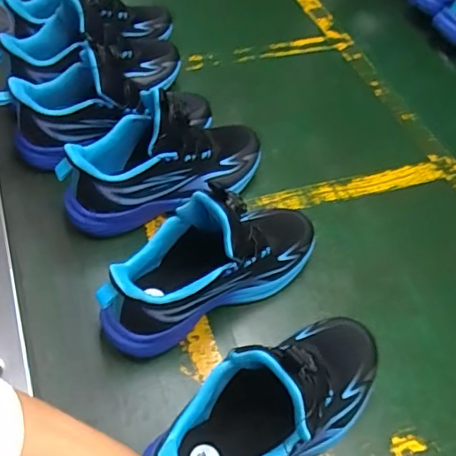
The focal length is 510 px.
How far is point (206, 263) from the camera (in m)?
0.485
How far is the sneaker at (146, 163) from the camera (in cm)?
60.0
